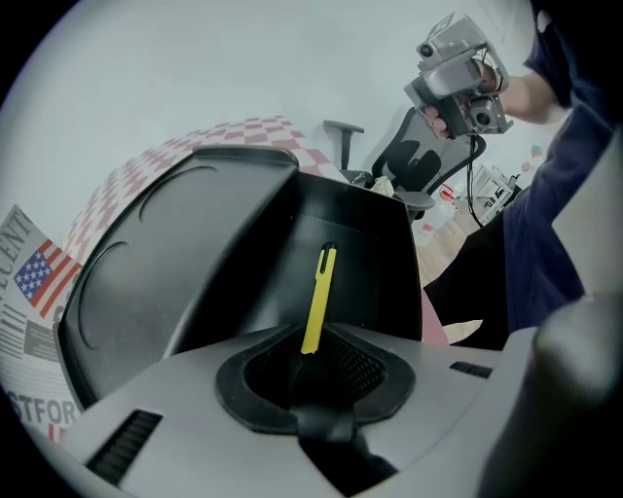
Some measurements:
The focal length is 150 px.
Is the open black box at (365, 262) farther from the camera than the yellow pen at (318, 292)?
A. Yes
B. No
A
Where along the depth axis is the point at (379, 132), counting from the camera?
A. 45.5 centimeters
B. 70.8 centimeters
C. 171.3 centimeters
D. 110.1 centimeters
B
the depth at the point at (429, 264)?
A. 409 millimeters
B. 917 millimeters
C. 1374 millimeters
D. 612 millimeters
B
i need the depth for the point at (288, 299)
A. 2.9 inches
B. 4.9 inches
B
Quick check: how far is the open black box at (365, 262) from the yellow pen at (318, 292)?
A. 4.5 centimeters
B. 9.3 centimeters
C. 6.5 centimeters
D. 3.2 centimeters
C
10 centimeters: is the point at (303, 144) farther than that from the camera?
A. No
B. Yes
B
